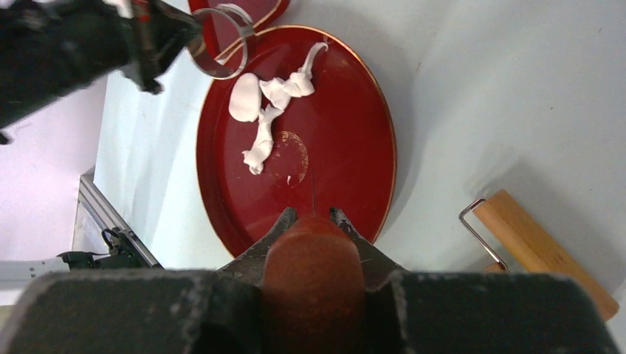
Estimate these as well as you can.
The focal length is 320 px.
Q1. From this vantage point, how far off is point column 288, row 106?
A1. 38.3 cm

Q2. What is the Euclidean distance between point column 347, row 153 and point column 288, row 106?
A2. 9.9 cm

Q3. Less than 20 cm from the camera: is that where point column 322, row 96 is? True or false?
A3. false

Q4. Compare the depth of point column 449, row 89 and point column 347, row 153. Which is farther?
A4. point column 347, row 153

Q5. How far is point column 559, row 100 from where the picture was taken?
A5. 23.4 cm

